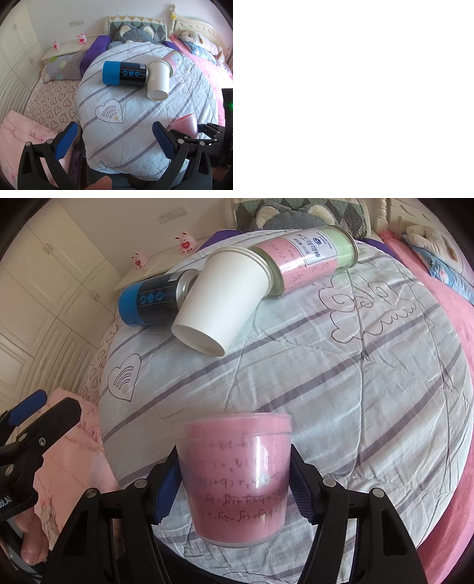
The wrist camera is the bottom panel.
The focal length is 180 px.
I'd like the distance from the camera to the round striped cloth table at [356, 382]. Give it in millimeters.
123 millimeters
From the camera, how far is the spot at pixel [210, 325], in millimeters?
128 millimeters
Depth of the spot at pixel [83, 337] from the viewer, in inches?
48 inches
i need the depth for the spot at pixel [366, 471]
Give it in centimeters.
10 centimeters
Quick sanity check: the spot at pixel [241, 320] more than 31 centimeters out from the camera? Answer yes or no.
no
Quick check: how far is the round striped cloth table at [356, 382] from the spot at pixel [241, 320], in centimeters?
11 centimeters
